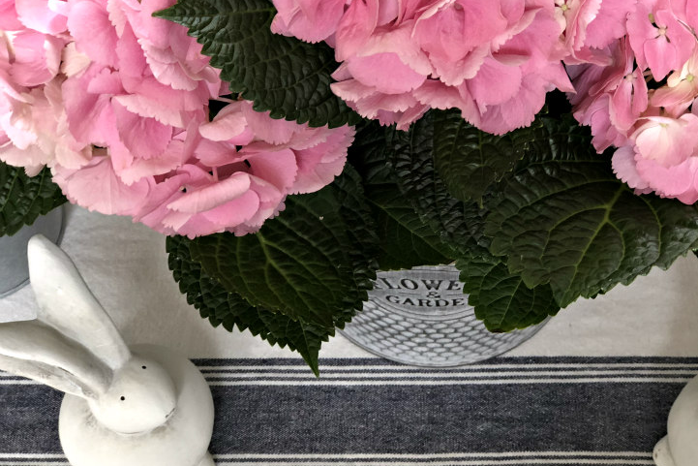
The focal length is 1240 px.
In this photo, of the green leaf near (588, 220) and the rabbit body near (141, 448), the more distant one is the rabbit body.
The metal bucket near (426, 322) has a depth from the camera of 30 in.
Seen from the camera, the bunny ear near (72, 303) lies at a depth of 27 in.
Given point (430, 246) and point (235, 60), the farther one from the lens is point (430, 246).
